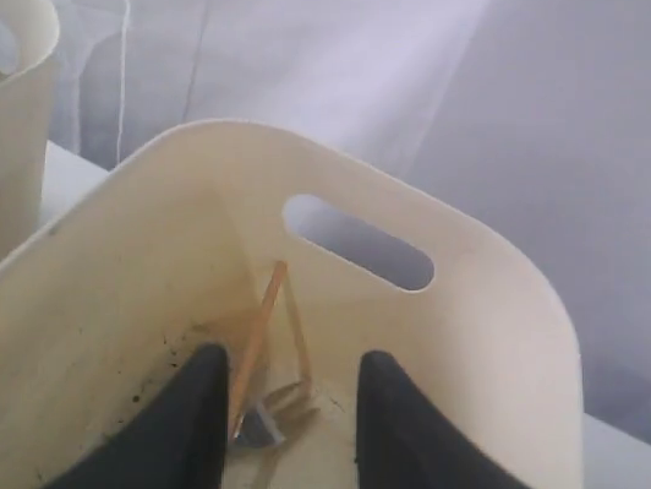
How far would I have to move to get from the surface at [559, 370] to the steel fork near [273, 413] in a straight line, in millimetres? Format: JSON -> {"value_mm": 167}
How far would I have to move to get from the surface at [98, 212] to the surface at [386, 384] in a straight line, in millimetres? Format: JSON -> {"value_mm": 154}
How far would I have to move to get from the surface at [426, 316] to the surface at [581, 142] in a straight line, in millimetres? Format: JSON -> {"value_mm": 157}
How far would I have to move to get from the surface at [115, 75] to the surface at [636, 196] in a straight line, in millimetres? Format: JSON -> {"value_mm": 376}
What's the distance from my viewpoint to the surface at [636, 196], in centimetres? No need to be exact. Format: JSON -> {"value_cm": 38}
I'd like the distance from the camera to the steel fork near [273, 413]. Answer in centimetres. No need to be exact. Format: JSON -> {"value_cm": 34}
